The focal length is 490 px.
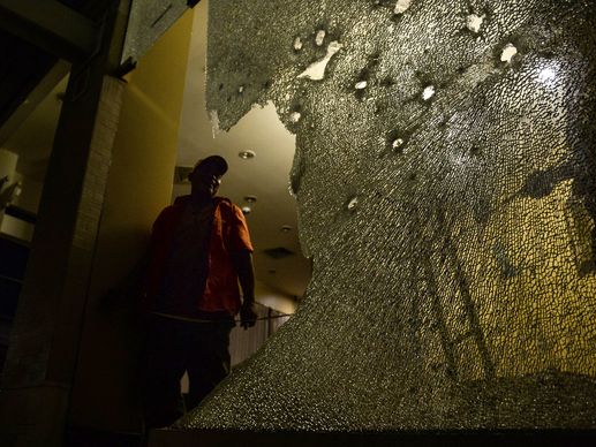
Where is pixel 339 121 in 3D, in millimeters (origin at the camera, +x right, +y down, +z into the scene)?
(107, -264, 1277)

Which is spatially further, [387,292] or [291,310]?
[291,310]

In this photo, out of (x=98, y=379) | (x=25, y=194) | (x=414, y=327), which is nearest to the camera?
(x=414, y=327)

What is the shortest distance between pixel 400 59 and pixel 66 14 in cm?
312

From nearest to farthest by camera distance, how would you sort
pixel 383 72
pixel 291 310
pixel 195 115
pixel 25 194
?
pixel 383 72, pixel 195 115, pixel 25 194, pixel 291 310

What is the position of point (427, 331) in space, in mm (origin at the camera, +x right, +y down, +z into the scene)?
(244, 204, 938)

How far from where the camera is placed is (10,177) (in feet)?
20.0

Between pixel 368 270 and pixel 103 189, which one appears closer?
pixel 368 270

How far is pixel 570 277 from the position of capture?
81 cm

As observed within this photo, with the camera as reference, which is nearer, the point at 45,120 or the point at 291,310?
the point at 45,120

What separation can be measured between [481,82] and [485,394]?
0.62 metres

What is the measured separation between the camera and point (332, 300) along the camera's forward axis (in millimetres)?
1113

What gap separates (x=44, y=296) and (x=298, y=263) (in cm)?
671

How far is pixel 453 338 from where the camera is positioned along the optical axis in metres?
0.90

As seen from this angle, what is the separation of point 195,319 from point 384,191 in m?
1.45

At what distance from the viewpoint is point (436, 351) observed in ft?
2.99

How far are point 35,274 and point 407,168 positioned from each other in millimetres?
2465

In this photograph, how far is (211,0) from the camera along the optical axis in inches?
82.8

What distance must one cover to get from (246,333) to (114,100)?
28.1ft

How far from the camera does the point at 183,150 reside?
18.3 ft

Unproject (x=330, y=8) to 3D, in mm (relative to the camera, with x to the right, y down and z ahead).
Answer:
(96, -646, 1483)

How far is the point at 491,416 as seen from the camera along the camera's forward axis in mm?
802

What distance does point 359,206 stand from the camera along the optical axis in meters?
1.16
